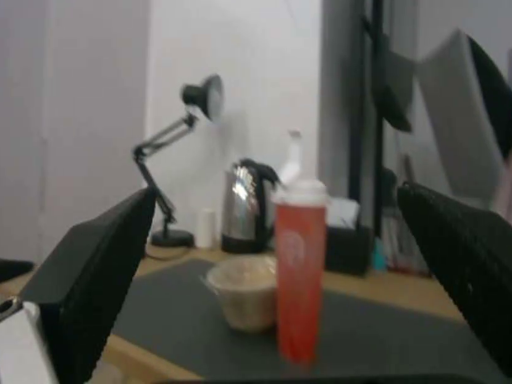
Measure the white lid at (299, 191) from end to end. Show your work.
Physical span ≈ 7.0 cm
Opposite edges: (276, 191), (326, 193)
Span in the image = sqrt((326 - 276)^2 + (193 - 191)^2) = 50 px
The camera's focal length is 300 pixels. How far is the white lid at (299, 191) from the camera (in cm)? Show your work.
Depth = focal length * physical span / span in the image = 300 * 7.0 / 50 = 42.0 cm
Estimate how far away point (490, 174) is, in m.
1.502
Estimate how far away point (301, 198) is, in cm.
40.4
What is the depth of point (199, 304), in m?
0.590
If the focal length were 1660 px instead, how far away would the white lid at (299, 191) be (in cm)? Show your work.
Depth = focal length * physical span / span in the image = 1660 * 7.0 / 50 = 232.4 cm
